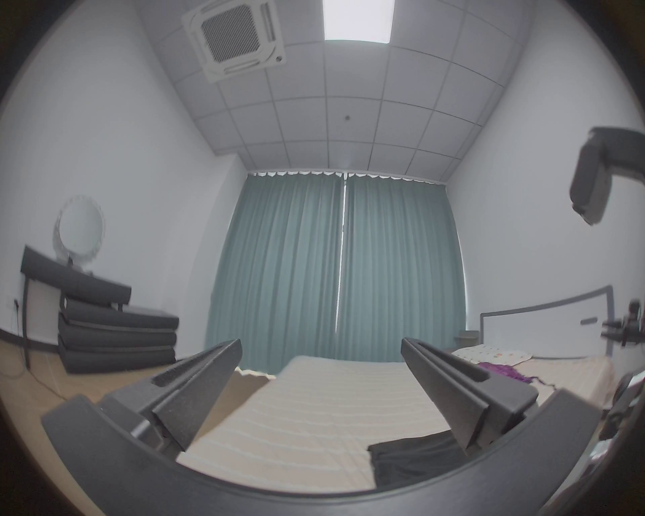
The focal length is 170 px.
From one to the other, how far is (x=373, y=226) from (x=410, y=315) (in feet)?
3.932

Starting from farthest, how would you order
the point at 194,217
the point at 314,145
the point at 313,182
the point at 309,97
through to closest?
the point at 313,182 → the point at 314,145 → the point at 194,217 → the point at 309,97

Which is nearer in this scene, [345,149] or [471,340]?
[471,340]

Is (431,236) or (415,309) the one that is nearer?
(415,309)

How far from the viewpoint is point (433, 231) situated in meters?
2.152

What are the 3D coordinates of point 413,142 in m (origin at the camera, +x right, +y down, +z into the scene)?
(1.183, -1.497, 1.834)

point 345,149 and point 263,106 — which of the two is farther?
point 345,149

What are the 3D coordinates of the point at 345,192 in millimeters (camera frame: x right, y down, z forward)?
(343, -961, 2429)

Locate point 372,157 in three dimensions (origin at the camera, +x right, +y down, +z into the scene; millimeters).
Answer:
(718, -1431, 2197)

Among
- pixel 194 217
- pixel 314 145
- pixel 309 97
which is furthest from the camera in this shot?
pixel 314 145

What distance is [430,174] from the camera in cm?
229.0

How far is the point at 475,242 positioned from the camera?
1.723 meters

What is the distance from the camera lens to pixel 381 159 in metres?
2.212

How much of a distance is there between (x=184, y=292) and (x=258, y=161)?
2142mm

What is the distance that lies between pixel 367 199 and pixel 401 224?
602 millimetres

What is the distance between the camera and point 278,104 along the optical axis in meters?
1.549

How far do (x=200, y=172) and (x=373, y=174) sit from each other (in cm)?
258.7

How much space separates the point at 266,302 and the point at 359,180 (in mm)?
2183

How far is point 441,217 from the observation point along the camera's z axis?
221.1 cm

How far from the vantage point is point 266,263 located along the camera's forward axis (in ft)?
7.069

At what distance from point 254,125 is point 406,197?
232.7cm

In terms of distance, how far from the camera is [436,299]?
1876 mm

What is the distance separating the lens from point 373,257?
6.871ft
